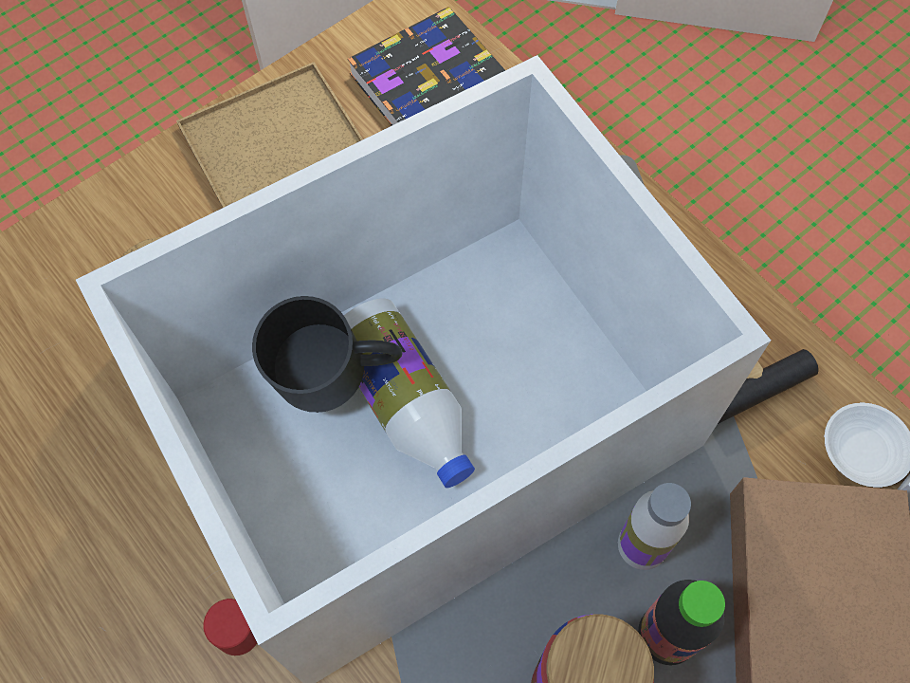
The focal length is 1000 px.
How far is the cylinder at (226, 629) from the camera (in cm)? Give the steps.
Real size ≈ 4.5 cm
Opposite edges: (214, 605), (239, 655)
Size in the image = √((239 - 214)² + (655 - 605)²) = 56 px
Distance = focal length · real size / size in the image = 1000 · 4.5 / 56 = 80.4 cm
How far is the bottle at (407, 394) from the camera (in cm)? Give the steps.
Real size ≈ 17.8 cm
Opposite edges: (353, 309), (462, 480)
Size in the image = √((462 - 353)² + (480 - 309)²) = 203 px
Distance = focal length · real size / size in the image = 1000 · 17.8 / 203 = 87.7 cm
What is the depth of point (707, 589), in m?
0.713
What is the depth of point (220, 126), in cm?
105.6
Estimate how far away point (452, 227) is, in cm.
94.3
